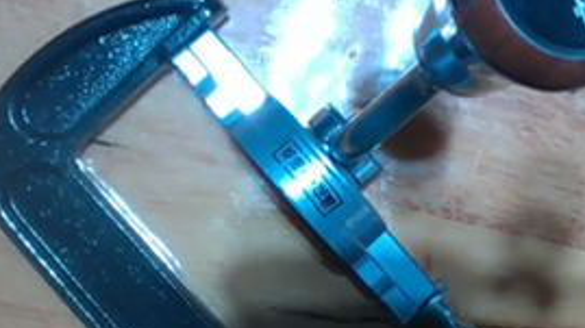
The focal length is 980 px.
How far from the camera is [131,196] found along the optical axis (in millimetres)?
444

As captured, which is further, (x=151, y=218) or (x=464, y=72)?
(x=151, y=218)

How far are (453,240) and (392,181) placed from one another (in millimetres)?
38

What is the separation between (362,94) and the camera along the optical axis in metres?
0.444

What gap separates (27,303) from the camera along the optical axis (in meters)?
0.447

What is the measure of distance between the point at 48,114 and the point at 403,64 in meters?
0.157

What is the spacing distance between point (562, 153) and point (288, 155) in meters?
0.146

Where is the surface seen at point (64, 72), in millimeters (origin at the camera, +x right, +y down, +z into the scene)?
(-98, -39, 424)

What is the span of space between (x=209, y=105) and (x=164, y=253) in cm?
8.2

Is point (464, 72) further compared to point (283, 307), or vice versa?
point (283, 307)

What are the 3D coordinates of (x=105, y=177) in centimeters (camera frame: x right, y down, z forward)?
(-8.5, 0.6, 44.4)

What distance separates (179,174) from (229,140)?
0.091 ft

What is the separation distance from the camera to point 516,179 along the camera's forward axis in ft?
1.456

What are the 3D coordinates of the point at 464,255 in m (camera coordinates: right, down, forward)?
(0.077, 0.041, 0.445)

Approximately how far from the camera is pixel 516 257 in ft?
1.458

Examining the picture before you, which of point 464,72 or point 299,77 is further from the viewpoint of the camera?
point 299,77

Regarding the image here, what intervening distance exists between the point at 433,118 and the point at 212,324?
13.5cm

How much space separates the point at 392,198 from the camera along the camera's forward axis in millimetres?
444

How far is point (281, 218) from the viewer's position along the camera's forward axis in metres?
0.445

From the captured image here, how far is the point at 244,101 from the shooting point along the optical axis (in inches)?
15.48

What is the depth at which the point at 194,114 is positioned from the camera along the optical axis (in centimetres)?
44.3
